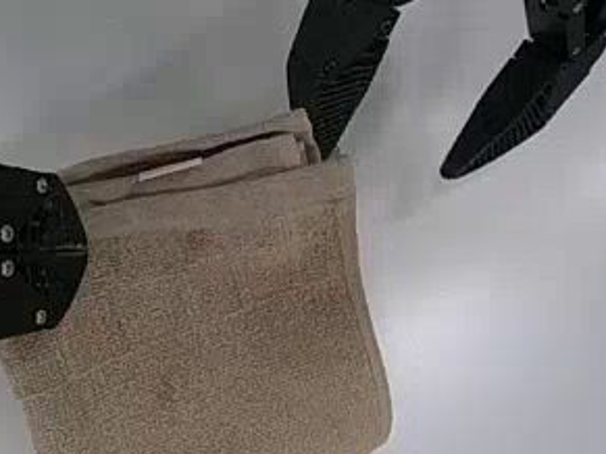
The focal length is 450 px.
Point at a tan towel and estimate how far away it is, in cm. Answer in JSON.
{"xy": [203, 386], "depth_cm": 21.5}
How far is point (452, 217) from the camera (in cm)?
31.6
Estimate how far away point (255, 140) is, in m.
0.20
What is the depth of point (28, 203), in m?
0.16
